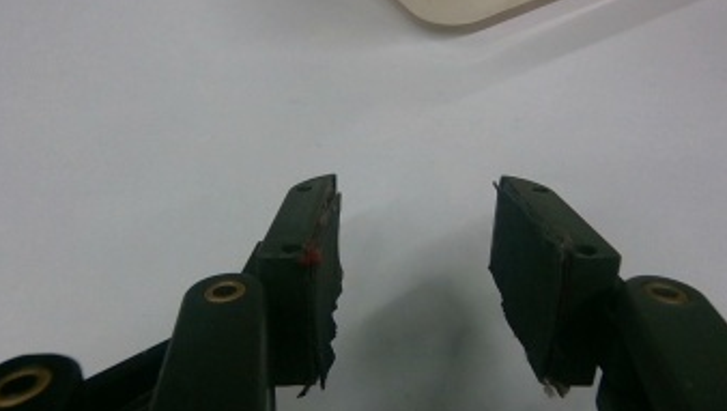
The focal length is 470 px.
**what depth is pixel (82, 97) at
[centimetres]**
19.4 cm

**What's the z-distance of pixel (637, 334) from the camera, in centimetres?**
6.1 cm

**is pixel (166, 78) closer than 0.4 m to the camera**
Yes

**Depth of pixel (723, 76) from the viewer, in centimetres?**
15.9 cm

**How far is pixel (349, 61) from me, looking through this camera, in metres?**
0.187 m

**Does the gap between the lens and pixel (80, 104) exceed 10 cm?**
Yes

